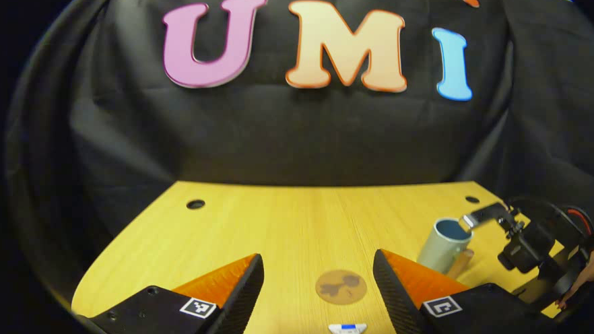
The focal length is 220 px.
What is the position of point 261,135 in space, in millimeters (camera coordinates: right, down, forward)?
(-101, -102, 600)

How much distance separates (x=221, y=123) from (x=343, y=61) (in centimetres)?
39.2

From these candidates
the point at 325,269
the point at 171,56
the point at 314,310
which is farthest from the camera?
the point at 171,56

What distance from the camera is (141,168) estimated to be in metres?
0.577

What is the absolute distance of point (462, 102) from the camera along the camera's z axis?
0.533 metres

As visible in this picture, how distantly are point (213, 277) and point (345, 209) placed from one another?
477mm

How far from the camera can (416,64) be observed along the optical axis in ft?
1.642

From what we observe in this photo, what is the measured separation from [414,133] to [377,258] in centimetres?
58.4

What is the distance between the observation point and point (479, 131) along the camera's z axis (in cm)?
57.2

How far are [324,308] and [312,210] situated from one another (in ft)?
1.016

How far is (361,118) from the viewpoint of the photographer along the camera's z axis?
1.901 ft

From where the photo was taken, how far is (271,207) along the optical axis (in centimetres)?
55.1

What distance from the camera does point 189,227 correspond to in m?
0.444

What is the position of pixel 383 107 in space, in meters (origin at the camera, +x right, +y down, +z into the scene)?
(0.246, -0.196, 0.562)

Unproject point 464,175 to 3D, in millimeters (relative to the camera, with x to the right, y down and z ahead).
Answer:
(649, 42, 656)

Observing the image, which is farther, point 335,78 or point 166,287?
point 335,78

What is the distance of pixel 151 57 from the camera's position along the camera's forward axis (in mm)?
459

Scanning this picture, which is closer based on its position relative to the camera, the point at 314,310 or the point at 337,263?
the point at 314,310

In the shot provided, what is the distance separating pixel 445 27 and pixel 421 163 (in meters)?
0.552

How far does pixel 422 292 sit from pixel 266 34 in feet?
2.099

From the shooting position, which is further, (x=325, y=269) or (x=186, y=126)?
(x=186, y=126)

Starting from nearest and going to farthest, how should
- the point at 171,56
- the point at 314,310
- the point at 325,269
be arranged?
1. the point at 314,310
2. the point at 325,269
3. the point at 171,56

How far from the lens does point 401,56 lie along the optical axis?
49.4cm
